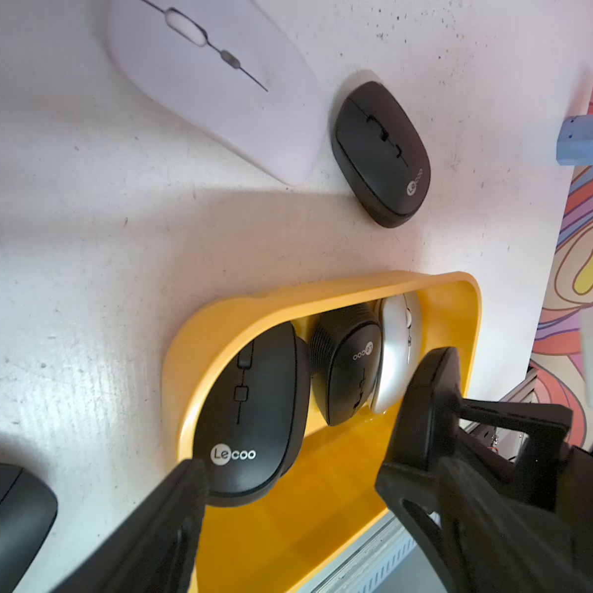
* **vertical error from the gripper's centerline to the black mouse seen at (378, 147), wrist view (centimeters; positive means down):** -7.0
* **horizontal and vertical end effector correction for the white mouse seen at (203, 54) (centimeters; count right and down as positive):** -4.9, -10.9
* **the black mouse seen at (378, 147) left/right of gripper:** right
